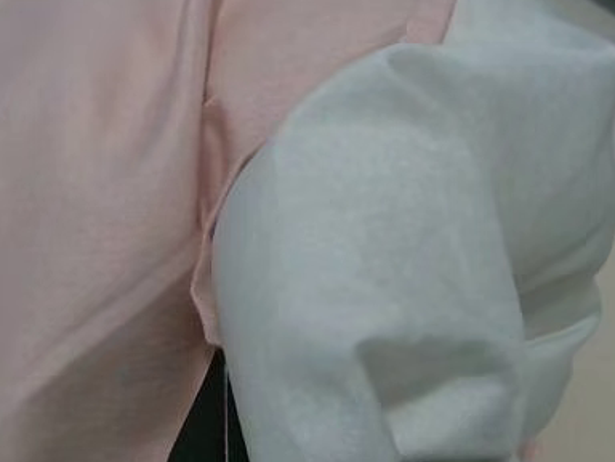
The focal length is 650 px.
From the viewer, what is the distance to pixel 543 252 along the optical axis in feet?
0.367

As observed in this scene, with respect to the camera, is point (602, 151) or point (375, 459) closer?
point (375, 459)

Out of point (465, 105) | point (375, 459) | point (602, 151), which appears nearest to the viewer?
point (375, 459)

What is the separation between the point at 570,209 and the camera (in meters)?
0.112

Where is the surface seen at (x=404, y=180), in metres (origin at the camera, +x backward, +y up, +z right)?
(-0.076, 0.006, 0.011)

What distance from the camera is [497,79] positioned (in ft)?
0.319

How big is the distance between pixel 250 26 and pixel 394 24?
2.6 cm

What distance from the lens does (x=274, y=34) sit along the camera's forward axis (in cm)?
11.6

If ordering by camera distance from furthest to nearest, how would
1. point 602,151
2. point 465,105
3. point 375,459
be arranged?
point 602,151
point 465,105
point 375,459

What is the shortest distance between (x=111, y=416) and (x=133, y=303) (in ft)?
0.052

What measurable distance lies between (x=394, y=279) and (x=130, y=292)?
4.2cm

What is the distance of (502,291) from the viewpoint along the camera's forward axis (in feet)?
0.248

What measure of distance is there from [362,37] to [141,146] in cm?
4.2

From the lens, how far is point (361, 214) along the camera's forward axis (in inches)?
2.83

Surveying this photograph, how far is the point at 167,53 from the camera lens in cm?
12.1

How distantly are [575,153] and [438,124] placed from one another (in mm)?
38

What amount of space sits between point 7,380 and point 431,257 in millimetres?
60

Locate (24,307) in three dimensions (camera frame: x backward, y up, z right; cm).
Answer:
(-9.2, -1.1, -4.2)

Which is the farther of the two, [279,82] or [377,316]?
[279,82]

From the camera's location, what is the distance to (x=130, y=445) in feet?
0.287

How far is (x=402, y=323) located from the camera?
0.216 ft

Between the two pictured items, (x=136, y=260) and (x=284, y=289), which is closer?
(x=284, y=289)

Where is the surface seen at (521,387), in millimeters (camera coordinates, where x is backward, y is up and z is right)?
(-75, -17, 23)
